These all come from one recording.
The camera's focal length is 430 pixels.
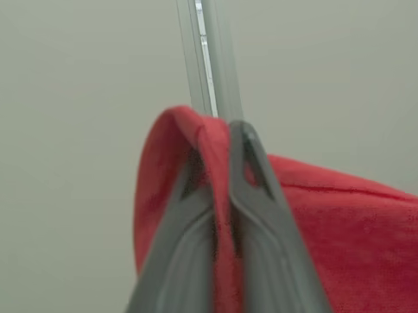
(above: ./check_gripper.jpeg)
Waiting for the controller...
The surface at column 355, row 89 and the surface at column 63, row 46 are 45.5 centimetres apart.
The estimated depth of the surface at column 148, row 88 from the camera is 59.3 centimetres.
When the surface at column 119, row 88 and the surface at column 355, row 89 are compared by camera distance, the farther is the surface at column 355, row 89.
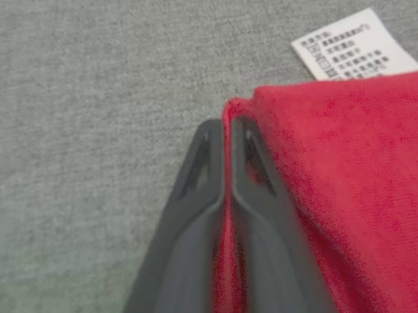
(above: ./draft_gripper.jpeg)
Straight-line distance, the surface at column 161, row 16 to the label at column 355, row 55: 6.2 centimetres.
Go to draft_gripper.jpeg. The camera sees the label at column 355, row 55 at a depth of 11.7 centimetres.
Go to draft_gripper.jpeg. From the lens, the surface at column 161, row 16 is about 13.4 centimetres away.
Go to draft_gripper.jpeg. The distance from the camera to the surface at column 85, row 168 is 10.9 centimetres.
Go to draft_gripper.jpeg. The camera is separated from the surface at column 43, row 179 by 10.9 centimetres.
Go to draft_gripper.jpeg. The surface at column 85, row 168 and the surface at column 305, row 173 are 5.4 centimetres apart.
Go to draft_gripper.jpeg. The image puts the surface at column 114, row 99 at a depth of 11.9 centimetres.
